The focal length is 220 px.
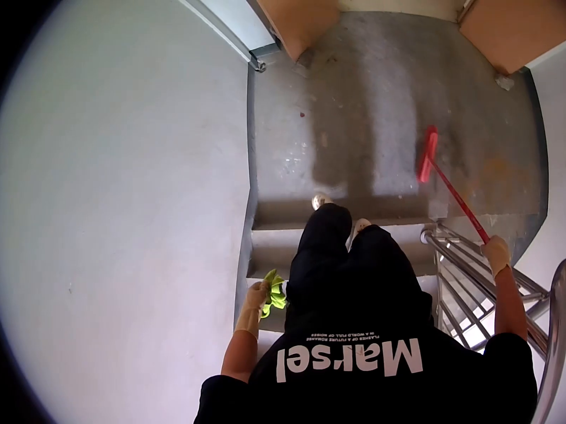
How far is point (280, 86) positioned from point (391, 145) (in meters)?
0.88

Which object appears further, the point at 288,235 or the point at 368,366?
the point at 288,235

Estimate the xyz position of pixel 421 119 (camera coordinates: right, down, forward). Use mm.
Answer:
(913, -647, 1152)

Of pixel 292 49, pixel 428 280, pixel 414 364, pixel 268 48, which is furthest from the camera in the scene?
pixel 268 48

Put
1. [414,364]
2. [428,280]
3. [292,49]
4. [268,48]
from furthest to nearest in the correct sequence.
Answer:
[268,48]
[292,49]
[428,280]
[414,364]

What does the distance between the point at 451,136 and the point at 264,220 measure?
1442 millimetres

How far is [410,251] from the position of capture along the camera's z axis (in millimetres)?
1133

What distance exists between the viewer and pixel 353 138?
4.262 ft

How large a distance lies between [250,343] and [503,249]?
24.67 inches

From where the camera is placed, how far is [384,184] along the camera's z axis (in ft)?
4.26

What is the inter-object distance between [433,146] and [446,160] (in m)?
0.32

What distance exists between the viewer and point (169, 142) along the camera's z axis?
0.69 metres

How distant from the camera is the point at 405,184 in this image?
1.26 meters

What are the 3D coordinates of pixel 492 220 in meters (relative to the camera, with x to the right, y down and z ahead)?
(1.719, 0.067, 1.174)

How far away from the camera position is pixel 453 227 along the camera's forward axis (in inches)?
51.39

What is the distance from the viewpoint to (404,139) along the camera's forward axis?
1223 mm

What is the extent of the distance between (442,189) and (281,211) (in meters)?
1.13

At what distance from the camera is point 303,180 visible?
1429mm

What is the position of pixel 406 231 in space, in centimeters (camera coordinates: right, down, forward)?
(71.2, 11.2, 111.5)

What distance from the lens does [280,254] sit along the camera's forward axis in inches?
57.09

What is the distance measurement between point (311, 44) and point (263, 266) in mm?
1625

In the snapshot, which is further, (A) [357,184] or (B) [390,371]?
(A) [357,184]
